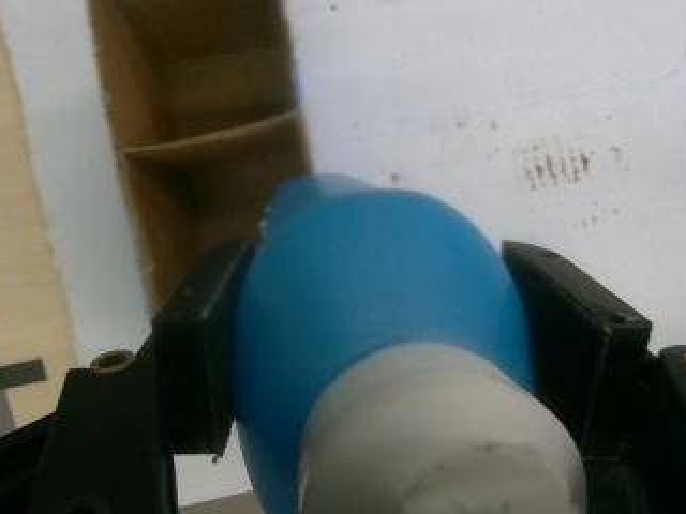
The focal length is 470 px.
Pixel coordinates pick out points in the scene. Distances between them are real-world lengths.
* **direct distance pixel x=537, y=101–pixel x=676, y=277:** 8.7 inches
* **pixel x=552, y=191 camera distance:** 17.2 inches
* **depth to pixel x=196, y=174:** 15.7 inches
